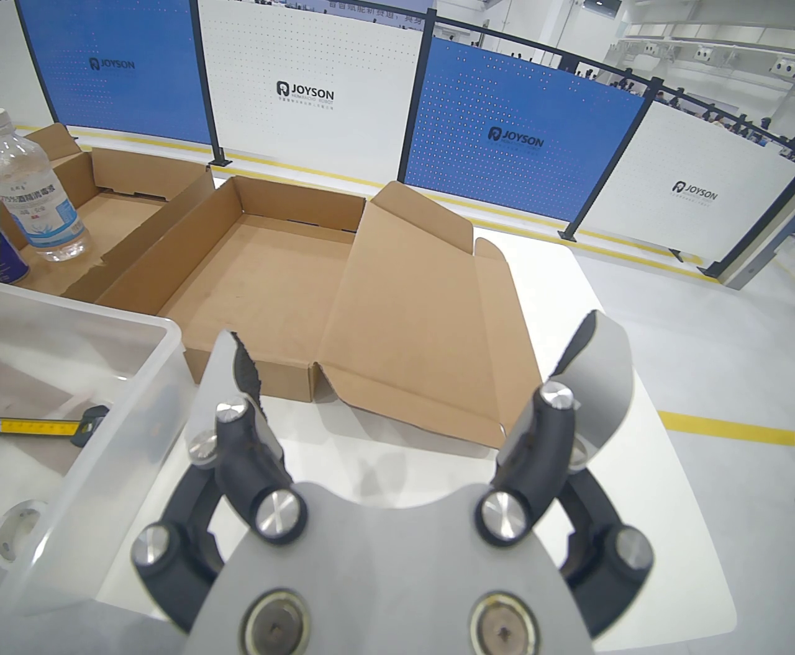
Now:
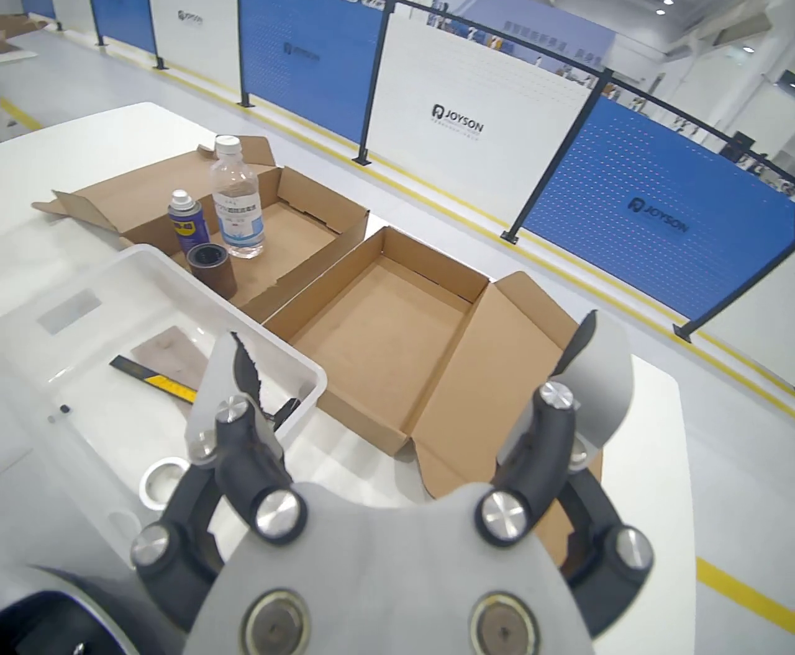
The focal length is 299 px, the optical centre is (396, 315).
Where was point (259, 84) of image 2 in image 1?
[76, 113]
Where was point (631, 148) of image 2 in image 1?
[474, 81]
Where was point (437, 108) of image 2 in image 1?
[281, 85]
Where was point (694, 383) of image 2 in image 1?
[589, 272]
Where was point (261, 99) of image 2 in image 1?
[84, 128]
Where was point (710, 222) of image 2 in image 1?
[559, 131]
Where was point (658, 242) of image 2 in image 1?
[523, 162]
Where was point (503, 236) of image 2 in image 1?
hidden
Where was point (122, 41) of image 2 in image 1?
out of view
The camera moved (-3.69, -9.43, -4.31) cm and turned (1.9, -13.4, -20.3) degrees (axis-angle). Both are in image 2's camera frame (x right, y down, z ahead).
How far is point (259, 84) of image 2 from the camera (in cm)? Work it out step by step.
Same point in image 1: (76, 113)
Lens distortion: too large to triangulate
Depth ~ 278.5 cm
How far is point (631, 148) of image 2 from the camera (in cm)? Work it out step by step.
Same point in image 1: (474, 81)
Lens distortion: too large to triangulate
Depth ~ 171.7 cm
